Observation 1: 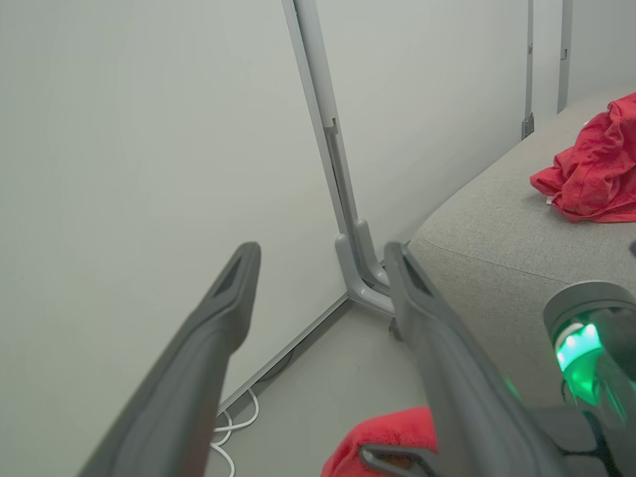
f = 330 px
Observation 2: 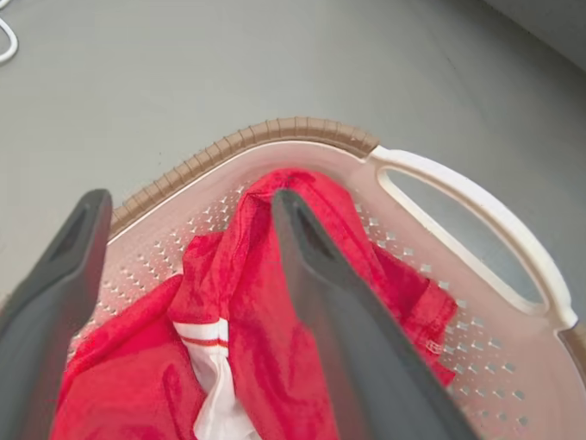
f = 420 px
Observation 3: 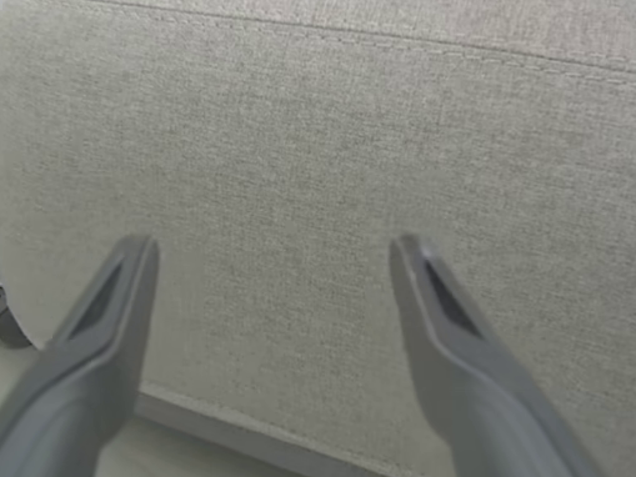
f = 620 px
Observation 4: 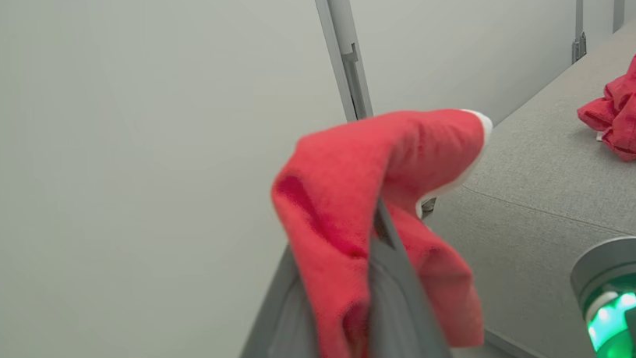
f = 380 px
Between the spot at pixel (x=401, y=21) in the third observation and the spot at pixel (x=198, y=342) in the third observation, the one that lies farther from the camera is the spot at pixel (x=198, y=342) in the third observation.
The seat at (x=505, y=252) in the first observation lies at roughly 42.2 centimeters from the camera.
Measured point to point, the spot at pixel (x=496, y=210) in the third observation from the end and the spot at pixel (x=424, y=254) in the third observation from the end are 6.0 centimeters apart.
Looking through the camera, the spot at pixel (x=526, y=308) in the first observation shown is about 38.7 centimeters away.
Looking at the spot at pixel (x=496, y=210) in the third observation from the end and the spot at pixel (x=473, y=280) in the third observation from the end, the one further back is the spot at pixel (x=473, y=280) in the third observation from the end.
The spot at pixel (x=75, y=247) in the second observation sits 8.3 centimeters from the camera.
